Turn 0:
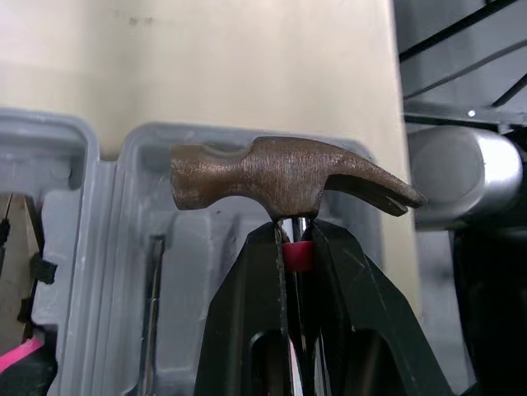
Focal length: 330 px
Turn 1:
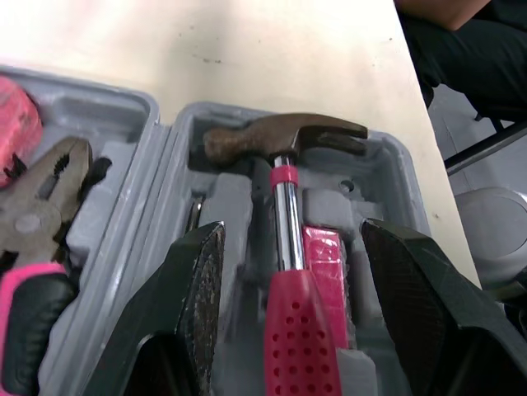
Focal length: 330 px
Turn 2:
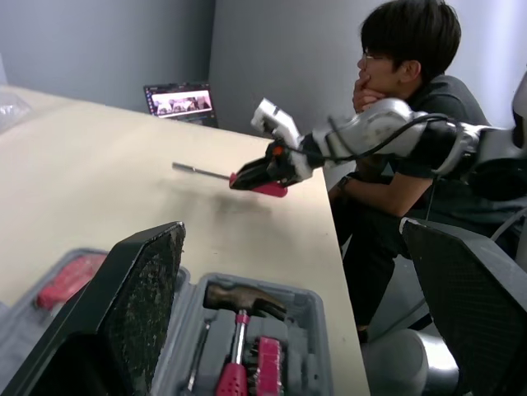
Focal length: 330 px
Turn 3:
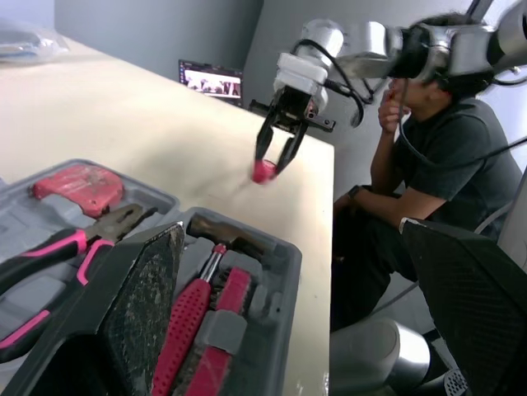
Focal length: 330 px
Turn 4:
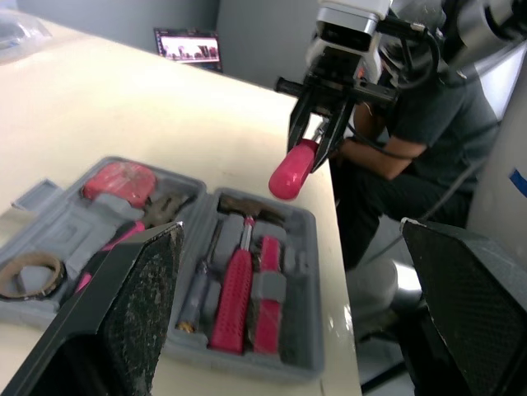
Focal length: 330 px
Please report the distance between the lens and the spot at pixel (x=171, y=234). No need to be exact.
Depth: 9 cm.
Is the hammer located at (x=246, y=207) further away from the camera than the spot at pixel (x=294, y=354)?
yes
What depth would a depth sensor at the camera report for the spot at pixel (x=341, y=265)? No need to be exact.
Roughly 34 cm from the viewpoint.
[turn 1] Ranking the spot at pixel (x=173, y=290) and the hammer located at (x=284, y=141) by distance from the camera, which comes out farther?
That's the hammer located at (x=284, y=141).
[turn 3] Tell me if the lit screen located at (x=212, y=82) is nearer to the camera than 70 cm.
no
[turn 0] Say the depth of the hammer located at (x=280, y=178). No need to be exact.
About 9 cm.
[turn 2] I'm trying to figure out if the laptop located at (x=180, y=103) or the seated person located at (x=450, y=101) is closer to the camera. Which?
It's the seated person.
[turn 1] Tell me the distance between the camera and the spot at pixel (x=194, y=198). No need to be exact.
13 cm or so.
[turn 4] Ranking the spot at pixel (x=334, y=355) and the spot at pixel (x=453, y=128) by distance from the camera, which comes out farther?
The spot at pixel (x=453, y=128), it's more distant.
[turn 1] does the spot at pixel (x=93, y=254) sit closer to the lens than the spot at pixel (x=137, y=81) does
yes
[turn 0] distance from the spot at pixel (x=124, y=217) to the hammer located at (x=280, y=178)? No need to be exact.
Estimated: 8 cm.
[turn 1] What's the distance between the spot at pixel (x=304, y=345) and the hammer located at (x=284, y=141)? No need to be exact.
Estimated: 8 cm.
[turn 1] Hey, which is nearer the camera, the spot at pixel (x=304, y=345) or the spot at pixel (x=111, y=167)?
the spot at pixel (x=304, y=345)
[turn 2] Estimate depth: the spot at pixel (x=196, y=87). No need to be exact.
About 110 cm from the camera.
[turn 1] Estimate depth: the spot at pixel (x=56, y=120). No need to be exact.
Close to 15 cm.
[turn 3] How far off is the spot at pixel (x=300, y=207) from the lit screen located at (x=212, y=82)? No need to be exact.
About 78 cm apart.
